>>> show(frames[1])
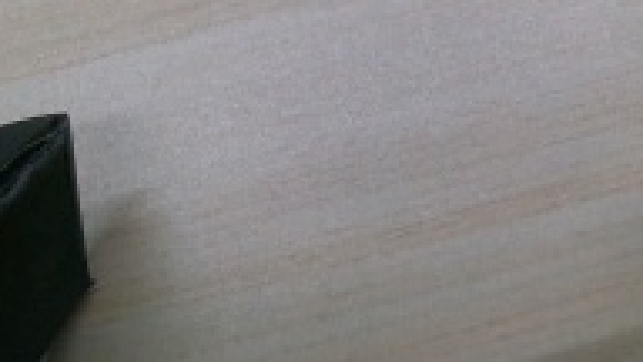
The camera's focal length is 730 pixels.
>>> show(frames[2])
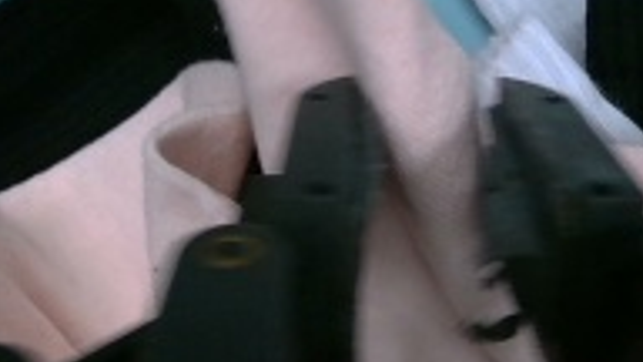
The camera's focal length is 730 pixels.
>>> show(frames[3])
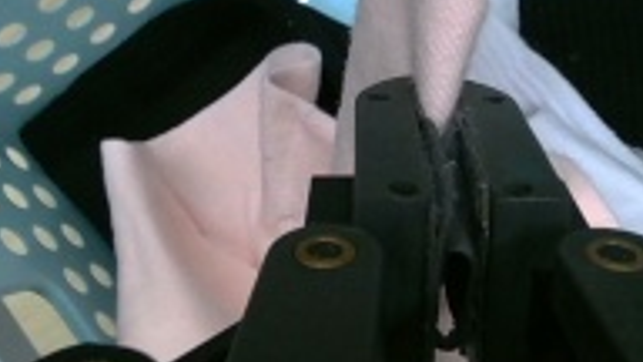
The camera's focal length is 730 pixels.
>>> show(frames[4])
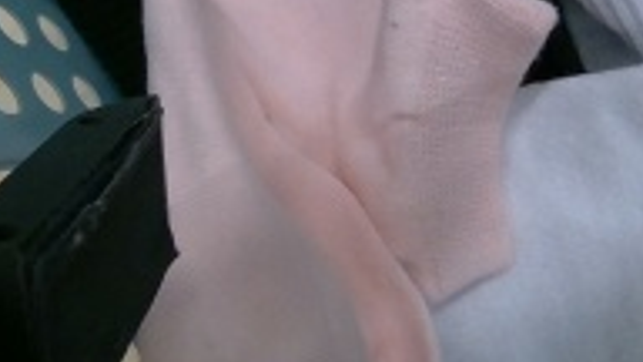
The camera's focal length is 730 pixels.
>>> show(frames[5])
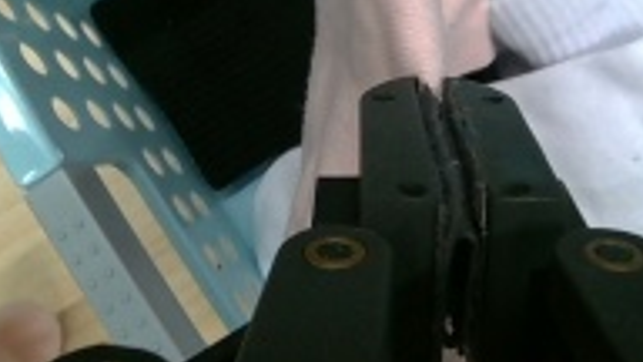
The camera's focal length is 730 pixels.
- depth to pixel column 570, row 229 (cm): 8
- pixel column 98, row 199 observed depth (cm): 16
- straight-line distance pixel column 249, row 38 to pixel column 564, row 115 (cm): 10
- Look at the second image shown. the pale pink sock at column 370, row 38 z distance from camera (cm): 10
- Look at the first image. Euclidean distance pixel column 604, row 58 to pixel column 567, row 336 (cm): 4
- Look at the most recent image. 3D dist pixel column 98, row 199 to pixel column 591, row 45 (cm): 13
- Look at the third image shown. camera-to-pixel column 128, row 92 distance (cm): 24
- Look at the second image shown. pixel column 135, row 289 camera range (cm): 15
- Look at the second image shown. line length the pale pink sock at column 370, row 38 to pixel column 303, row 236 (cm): 4
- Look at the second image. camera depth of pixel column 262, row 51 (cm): 11
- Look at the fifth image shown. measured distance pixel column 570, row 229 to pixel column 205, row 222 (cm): 14
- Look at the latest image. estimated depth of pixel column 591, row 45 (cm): 19
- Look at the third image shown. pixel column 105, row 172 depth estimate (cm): 21
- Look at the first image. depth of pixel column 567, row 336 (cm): 9
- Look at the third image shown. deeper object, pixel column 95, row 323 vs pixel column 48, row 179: pixel column 48, row 179
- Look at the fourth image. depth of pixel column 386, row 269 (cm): 14
